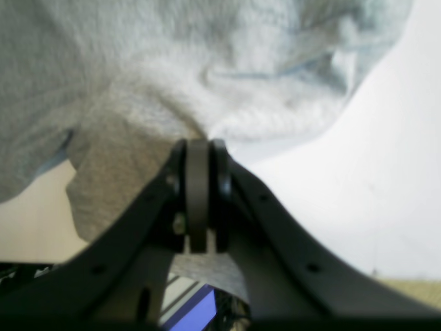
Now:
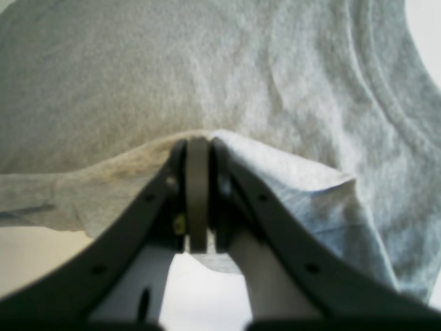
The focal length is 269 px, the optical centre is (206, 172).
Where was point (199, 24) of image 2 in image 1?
out of view
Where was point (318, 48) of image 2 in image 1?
out of view
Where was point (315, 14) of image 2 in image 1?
out of view
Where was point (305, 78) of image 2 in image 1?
out of view
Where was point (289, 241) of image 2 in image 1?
on the gripper
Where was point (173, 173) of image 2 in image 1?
on the gripper
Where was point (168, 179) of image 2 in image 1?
on the gripper
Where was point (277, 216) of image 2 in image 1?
on the gripper
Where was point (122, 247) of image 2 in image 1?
on the gripper
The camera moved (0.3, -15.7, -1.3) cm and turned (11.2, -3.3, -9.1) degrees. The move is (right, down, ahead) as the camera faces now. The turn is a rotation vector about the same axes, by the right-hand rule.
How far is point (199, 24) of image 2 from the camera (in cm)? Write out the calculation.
Match in image 1: out of view, so can't triangulate
Depth by eye ~ 25.7 cm
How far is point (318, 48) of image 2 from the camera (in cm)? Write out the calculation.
Match in image 1: out of view, so can't triangulate
Depth by eye ~ 19.8 cm
